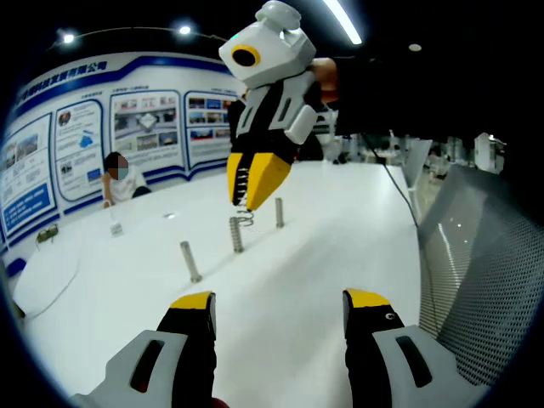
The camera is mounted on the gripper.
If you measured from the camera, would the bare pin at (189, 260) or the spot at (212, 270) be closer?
bare pin at (189, 260)
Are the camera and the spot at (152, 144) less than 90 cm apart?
nope
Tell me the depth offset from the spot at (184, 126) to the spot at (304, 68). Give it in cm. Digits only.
-181.1
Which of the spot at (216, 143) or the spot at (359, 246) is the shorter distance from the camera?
spot at (359, 246)
